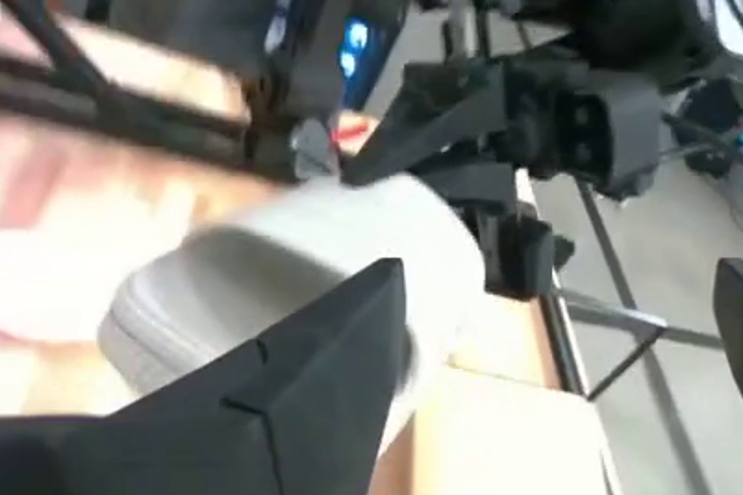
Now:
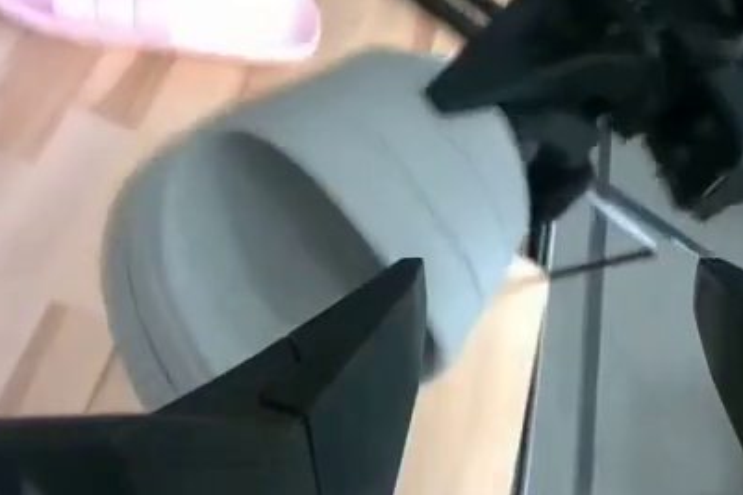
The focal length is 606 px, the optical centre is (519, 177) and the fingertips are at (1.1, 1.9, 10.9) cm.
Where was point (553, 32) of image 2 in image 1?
[425, 111]
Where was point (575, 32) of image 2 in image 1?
[442, 106]
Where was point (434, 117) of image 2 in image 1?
[356, 190]
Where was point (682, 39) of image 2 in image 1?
[527, 70]
